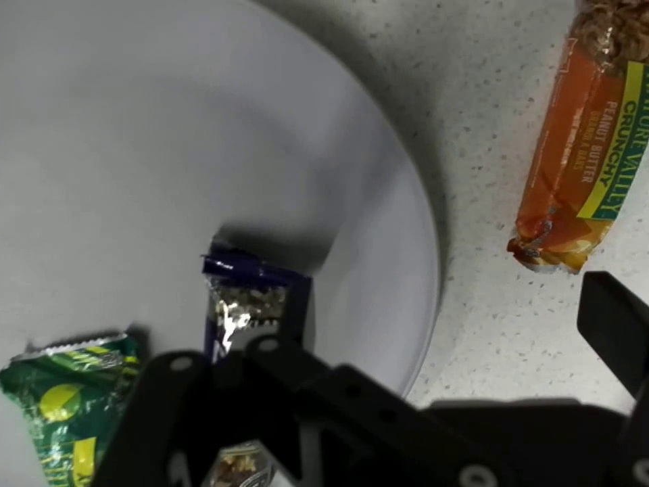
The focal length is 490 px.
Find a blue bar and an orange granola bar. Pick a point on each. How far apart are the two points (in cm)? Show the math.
Blue bar: at (249, 297), depth ≈ 20.5 cm
Orange granola bar: at (593, 143), depth ≈ 20.8 cm
Difference across the image ≈ 15.8 cm
Depth difference = 20.8 - 20.5 = 0.3 cm
Straight-line distance = √(difference across the image² + depth difference²) = √(15.8² + 0.3²) = 15.8 cm
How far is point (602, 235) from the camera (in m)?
0.228
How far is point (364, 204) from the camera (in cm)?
21.3
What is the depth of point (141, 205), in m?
0.195
